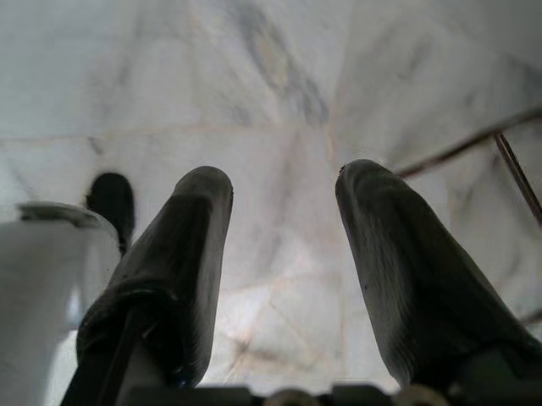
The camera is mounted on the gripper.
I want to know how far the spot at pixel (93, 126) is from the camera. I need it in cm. 58 cm
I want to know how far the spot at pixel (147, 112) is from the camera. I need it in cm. 60 cm
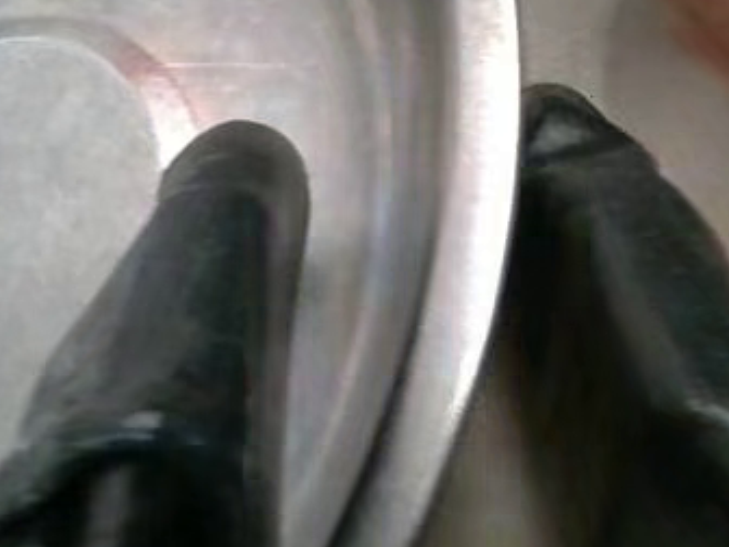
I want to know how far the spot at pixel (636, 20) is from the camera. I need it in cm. 11 cm
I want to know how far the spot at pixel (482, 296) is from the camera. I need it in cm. 7 cm
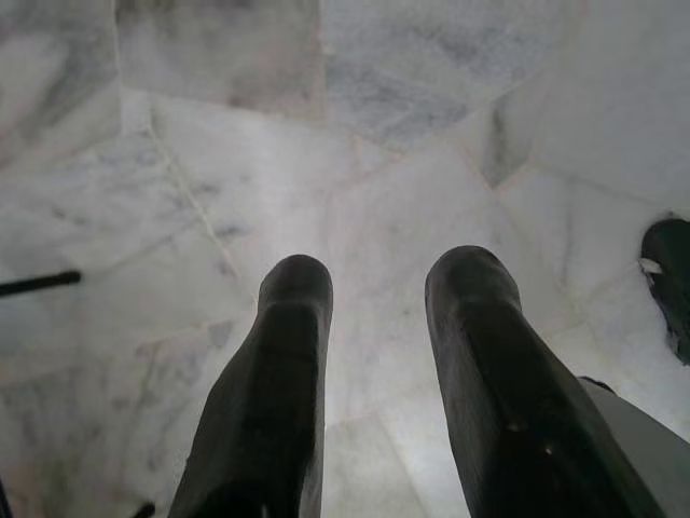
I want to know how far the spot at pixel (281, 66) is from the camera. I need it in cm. 62 cm
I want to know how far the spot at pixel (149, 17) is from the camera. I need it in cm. 65 cm
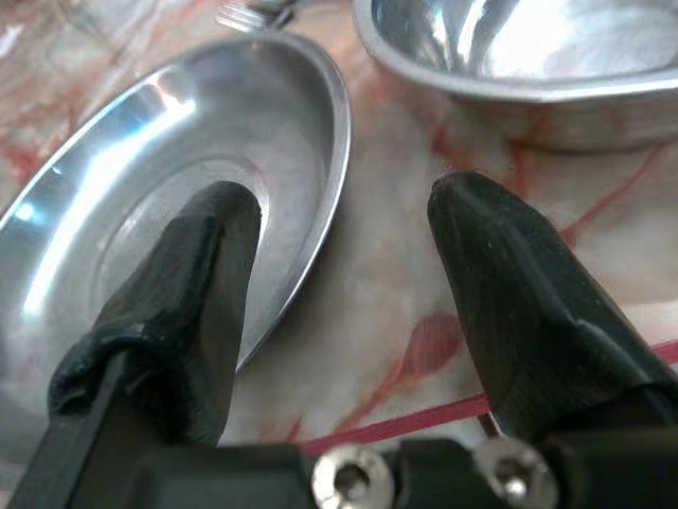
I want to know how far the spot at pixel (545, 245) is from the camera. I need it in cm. 6 cm
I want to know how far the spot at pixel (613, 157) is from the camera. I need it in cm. 11 cm
